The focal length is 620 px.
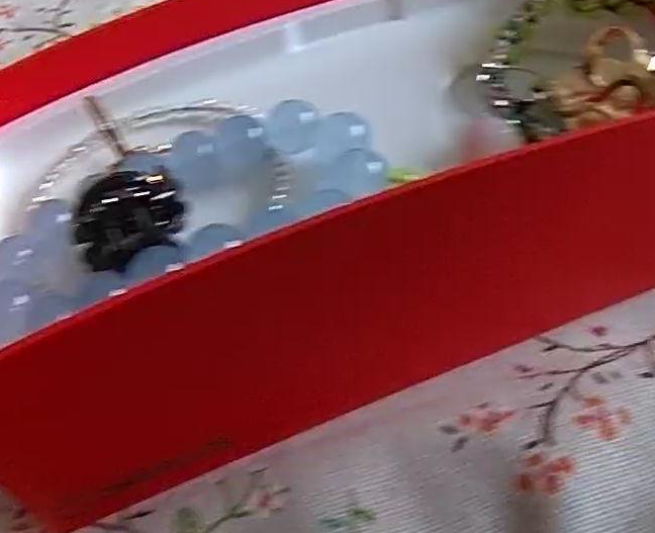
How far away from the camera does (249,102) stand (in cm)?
17.5

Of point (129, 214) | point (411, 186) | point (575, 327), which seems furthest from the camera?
point (575, 327)

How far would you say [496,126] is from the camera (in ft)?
0.503

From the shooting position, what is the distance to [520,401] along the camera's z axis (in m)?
0.146

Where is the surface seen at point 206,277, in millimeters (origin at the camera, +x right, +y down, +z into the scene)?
(-19, 1, 116)

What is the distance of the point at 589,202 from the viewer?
0.133 meters

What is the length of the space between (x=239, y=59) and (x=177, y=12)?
0.020 m

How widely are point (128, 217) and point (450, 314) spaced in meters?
0.065

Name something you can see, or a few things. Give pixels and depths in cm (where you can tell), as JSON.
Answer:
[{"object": "green bead bracelet", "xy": [626, 2]}, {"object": "blue bead bracelet", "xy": [281, 145]}, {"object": "red box", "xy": [382, 295], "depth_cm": 13.2}, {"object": "black clip", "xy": [119, 215], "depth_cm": 13.7}]

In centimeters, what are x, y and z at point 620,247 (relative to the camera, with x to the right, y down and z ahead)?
(6.1, -0.5, 14.7)

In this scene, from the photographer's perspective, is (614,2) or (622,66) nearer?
(622,66)

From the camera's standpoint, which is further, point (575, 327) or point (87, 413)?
point (575, 327)

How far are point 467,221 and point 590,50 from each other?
0.192ft

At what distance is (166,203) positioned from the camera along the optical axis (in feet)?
0.465

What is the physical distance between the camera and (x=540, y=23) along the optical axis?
175 mm

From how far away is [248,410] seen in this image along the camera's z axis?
0.140 meters

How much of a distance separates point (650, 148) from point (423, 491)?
0.079 m

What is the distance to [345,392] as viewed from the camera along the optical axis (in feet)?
0.482
